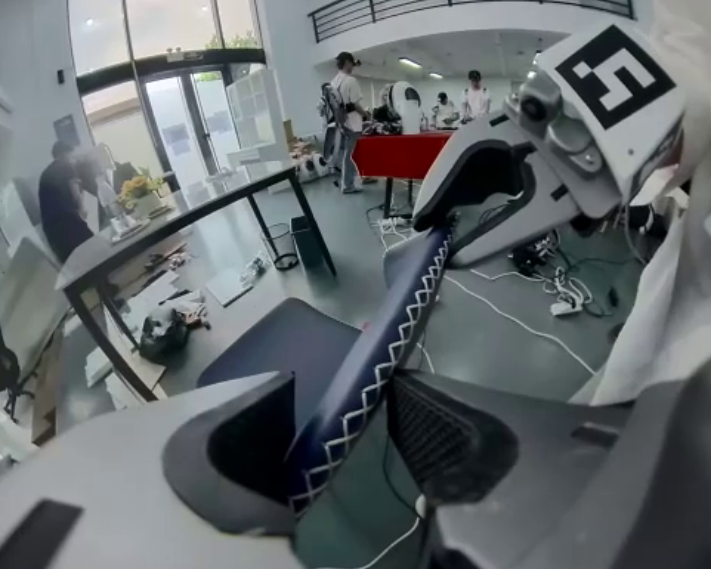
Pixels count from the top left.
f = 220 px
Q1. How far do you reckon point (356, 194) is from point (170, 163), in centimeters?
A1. ~321.4 centimeters

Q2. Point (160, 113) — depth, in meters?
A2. ~2.195 meters

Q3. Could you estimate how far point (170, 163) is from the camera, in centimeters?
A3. ~269.0 centimeters

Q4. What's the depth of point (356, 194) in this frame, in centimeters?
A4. ~271.2 centimeters

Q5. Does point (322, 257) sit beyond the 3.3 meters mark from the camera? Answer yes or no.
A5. no

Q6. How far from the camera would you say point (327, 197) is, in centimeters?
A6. ~275.9 centimeters

